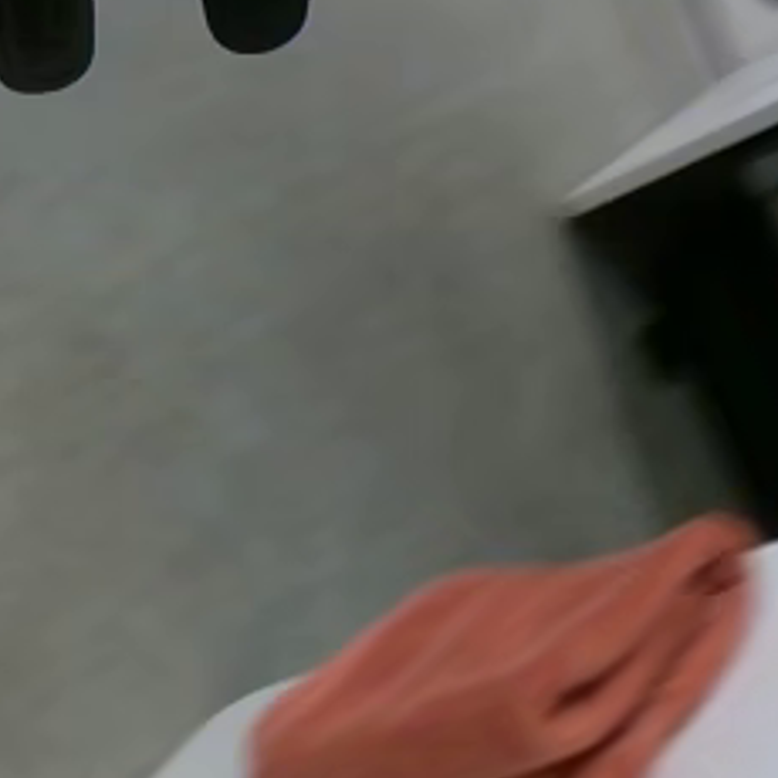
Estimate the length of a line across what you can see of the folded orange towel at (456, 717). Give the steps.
Real span ≈ 23.2 cm
Endpoints: (249, 765), (734, 654)
Span in the image = sqrt((734 - 249)^2 + (765 - 654)^2) = 498 px
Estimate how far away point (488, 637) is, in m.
0.626
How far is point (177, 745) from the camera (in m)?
0.914
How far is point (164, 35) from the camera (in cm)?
111.4
